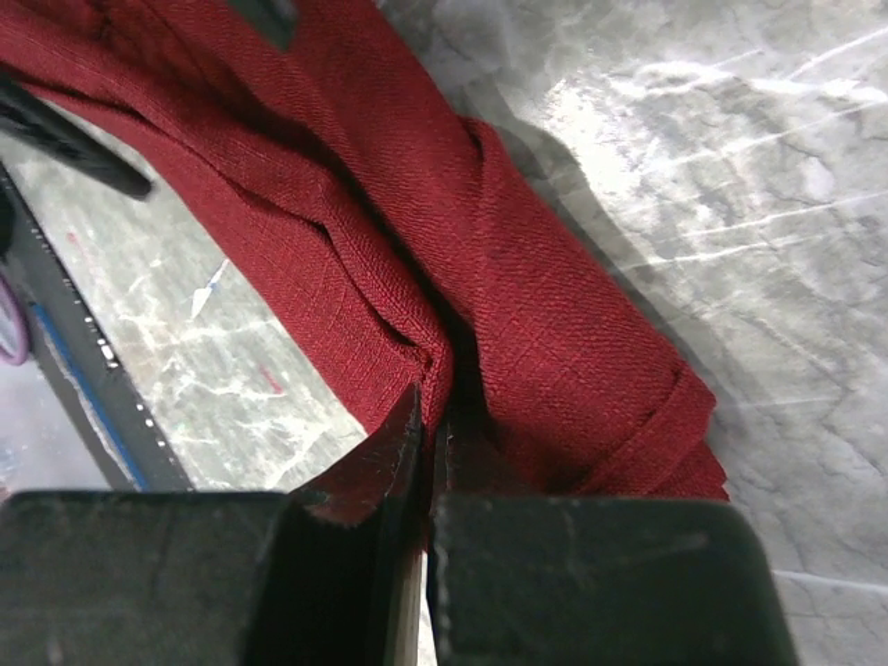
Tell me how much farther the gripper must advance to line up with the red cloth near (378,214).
Something like 2.8 cm.
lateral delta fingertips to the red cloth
Close to 1.4 cm to the left.
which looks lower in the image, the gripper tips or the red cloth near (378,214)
In the image, the gripper tips appear lower than the red cloth near (378,214).
